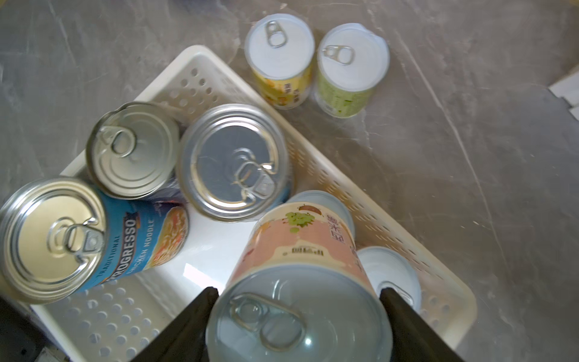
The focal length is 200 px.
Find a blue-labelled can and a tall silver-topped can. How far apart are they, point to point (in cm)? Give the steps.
Blue-labelled can: at (81, 238), depth ≈ 15.4 cm
Tall silver-topped can: at (234, 170), depth ≈ 15.7 cm
Gap in the image plane ≈ 12.5 cm
Depth gap = 15.7 − 15.4 = 0.3 cm
Straight-line distance = √(gap in the image plane² + depth gap²) = √(12.5² + 0.3²) = 12.5 cm
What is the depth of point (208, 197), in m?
0.154
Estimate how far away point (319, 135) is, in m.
0.275
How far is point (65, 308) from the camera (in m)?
0.183
